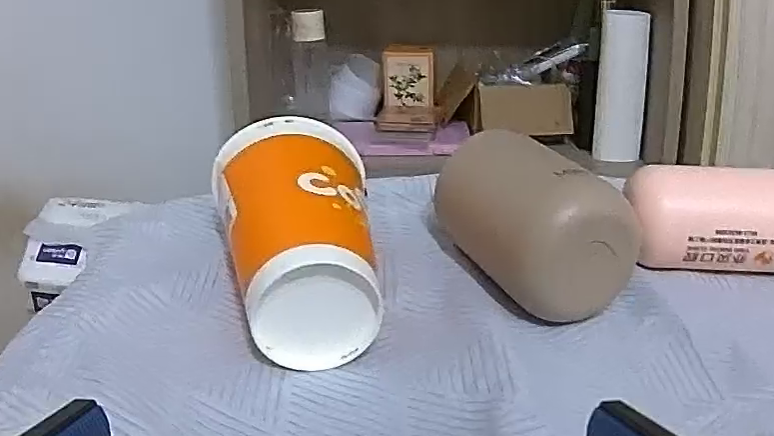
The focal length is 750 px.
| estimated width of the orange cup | 66 mm |
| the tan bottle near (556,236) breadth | 72 mm |
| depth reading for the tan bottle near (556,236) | 335 mm |
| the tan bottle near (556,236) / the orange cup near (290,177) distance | 132 mm |
